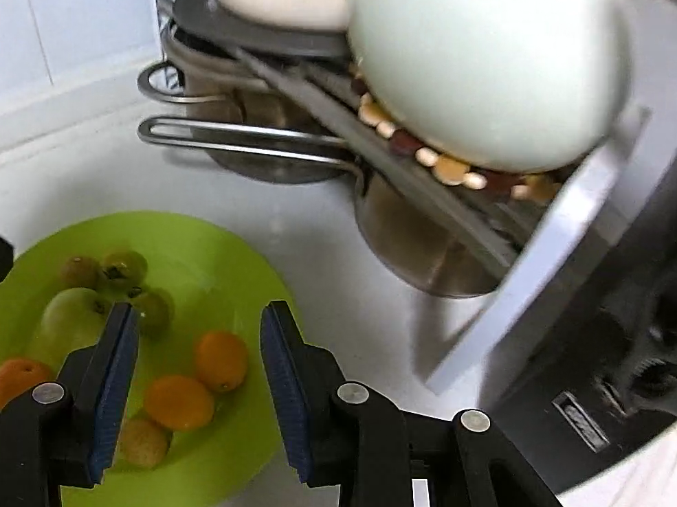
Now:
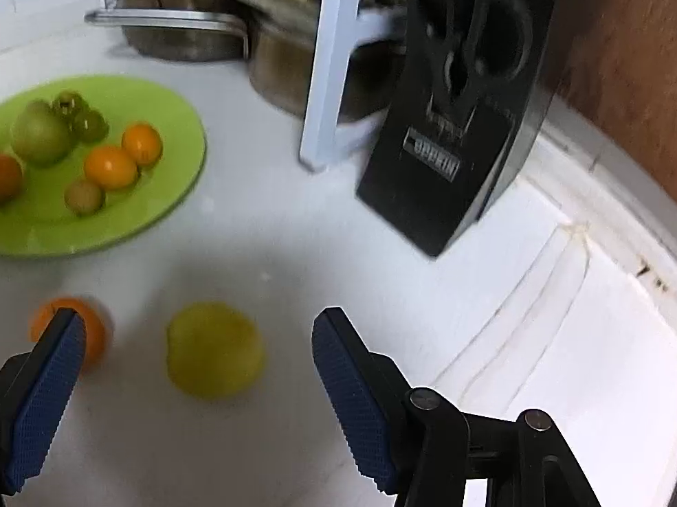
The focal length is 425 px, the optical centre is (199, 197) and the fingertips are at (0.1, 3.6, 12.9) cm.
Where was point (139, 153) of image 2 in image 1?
[217, 382]
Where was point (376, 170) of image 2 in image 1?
[511, 416]
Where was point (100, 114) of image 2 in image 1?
[162, 295]
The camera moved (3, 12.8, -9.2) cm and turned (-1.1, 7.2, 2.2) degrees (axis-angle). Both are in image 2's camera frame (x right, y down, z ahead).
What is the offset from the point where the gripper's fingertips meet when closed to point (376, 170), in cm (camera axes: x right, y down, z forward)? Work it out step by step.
In image 1: (511, 416)
Lens distortion: too large to triangulate
Estimated depth: about 27.9 cm
Right of the camera: about 12.4 cm
Down from the camera: about -2.0 cm
From the fingertips = (right, down, depth) - fingertips = (12.4, -2.0, 27.9) - (0.1, 3.6, 12.9) = (12.3, -5.6, 15.0) cm
Between the fingers? no
